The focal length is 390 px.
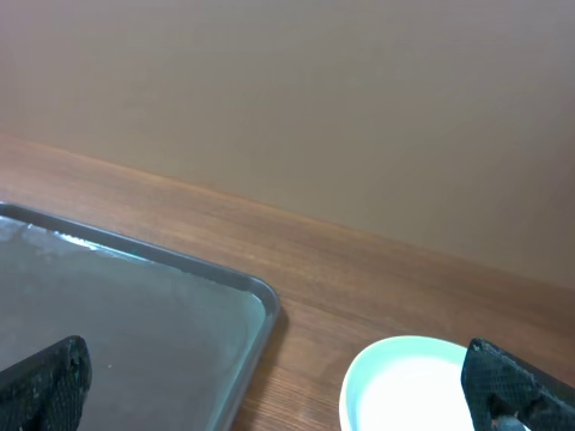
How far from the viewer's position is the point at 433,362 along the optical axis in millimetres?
358

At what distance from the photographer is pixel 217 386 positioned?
31.0cm

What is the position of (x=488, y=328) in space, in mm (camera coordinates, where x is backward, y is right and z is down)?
(-454, 232, 131)

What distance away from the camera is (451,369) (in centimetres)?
35.6

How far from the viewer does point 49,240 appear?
17.45 inches

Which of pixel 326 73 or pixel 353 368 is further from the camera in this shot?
pixel 326 73

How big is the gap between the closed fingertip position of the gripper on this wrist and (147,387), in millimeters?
247

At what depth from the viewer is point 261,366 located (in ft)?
1.110

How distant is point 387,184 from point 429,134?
9.3cm

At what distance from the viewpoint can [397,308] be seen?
459 mm

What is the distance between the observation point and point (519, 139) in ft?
1.715

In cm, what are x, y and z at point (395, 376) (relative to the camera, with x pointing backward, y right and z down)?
(-34.5, 9.5, 14.2)

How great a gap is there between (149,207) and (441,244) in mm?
447

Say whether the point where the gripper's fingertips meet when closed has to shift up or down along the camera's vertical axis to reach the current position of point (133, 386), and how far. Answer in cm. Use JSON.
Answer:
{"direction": "down", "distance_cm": 9.7}

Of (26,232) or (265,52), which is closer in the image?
(26,232)

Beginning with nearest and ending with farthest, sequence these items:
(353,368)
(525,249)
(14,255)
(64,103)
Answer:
(353,368)
(14,255)
(525,249)
(64,103)

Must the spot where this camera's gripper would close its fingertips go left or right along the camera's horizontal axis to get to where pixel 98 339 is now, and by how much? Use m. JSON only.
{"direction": "left", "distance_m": 0.160}

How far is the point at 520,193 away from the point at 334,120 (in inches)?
11.01

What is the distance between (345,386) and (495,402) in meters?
0.243

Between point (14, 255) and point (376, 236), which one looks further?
point (376, 236)

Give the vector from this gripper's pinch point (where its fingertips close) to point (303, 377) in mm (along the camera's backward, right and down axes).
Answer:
(-241, 17, 105)

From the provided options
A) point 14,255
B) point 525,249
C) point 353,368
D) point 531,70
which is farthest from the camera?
point 525,249

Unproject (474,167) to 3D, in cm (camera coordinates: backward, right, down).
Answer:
(-55.1, 26.3, -6.8)

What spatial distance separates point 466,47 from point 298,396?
1.510 ft

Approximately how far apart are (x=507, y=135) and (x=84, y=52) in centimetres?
66.3

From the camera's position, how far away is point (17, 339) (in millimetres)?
310

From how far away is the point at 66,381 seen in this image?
83mm
